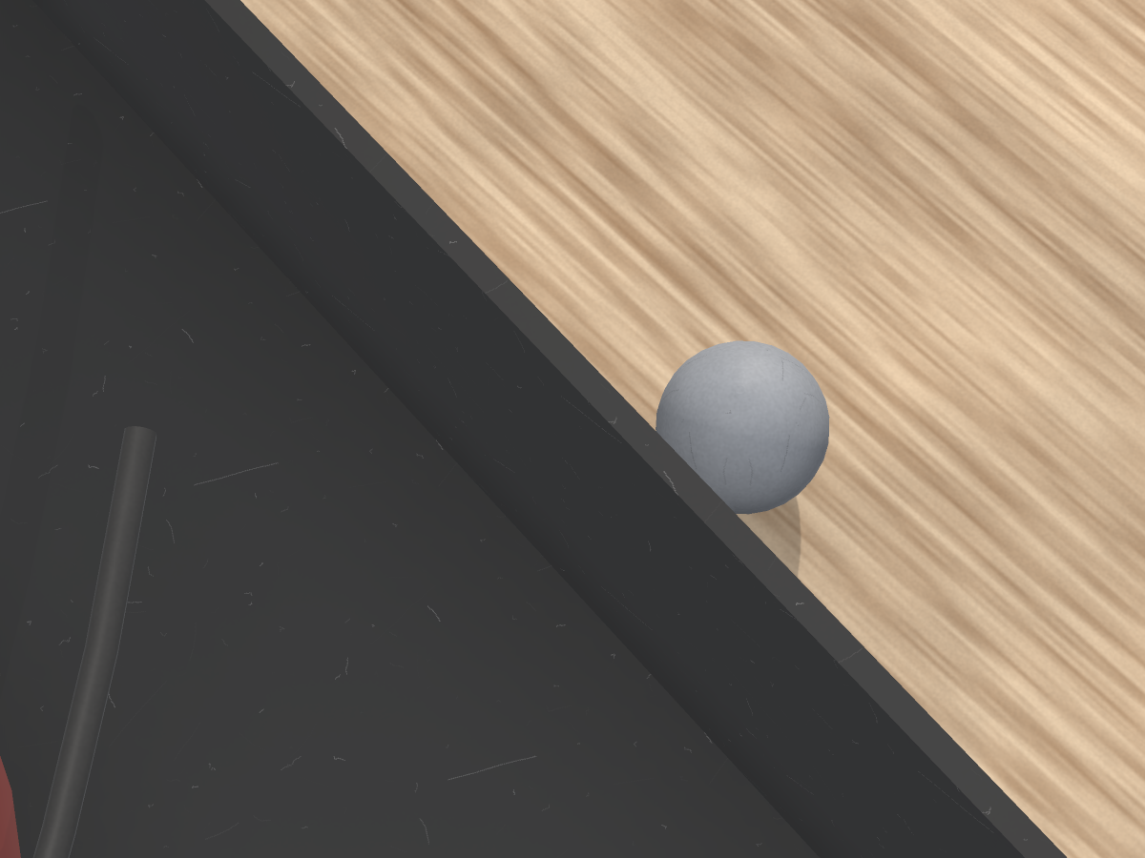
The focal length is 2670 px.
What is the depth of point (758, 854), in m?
0.50
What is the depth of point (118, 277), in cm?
56.7
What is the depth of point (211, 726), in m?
0.52
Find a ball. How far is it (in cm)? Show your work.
Pixel: (746, 423)
Endpoints: (690, 357), (809, 480)
Span in pixels = sqrt((809 - 690)^2 + (480 - 357)^2) = 171 px
Actual span ≈ 3.3 cm
Depth = focal length * actual span / span in pixels = 2670 * 3.3 / 171 = 51.5 cm
